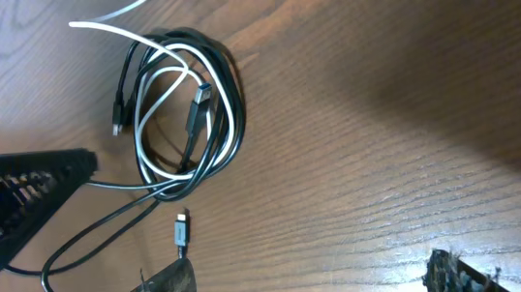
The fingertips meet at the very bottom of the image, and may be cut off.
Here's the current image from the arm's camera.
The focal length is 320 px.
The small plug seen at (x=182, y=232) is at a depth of 26.4 cm.
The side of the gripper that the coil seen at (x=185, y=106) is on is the left.
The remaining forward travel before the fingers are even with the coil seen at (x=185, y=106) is 18.4 cm.
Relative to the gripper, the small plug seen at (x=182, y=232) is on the left.
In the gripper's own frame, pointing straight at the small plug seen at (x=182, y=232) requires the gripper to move down.
